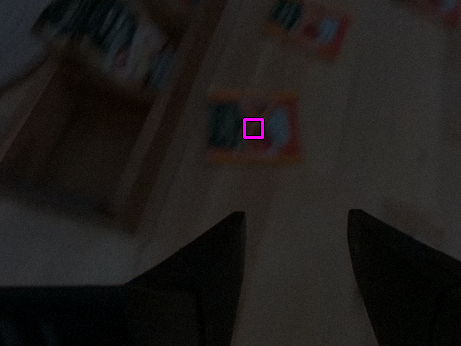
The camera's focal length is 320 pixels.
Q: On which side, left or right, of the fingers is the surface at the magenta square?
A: left
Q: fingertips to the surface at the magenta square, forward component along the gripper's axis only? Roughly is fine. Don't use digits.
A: one hundred fifty-six millimetres
